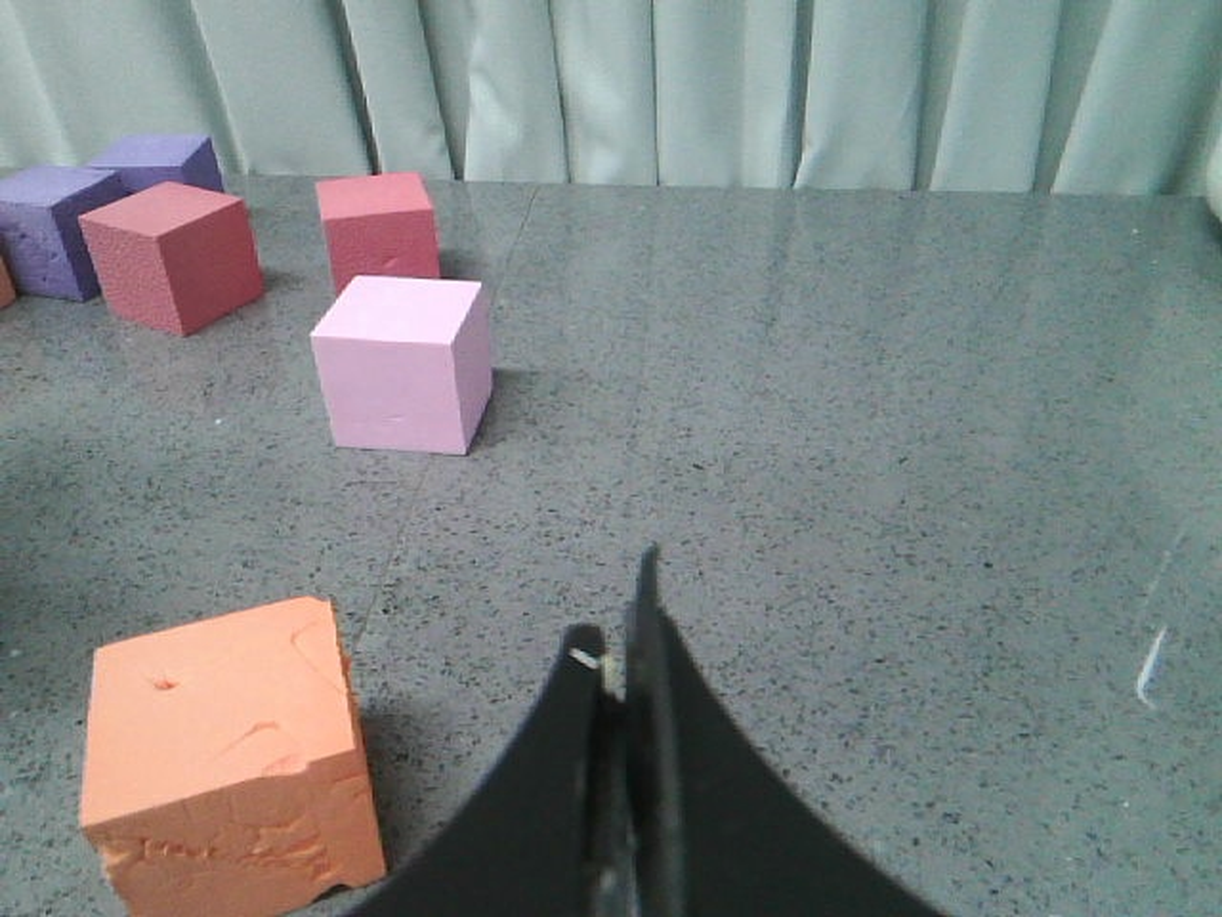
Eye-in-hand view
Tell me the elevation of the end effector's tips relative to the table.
164 mm

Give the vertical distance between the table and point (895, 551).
0 mm

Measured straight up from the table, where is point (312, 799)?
44 mm

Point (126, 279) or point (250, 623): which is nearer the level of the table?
point (126, 279)

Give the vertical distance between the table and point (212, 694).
59 mm

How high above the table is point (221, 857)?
33 mm

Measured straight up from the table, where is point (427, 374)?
43 mm

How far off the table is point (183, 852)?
40 mm

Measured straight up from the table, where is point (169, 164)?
60 mm

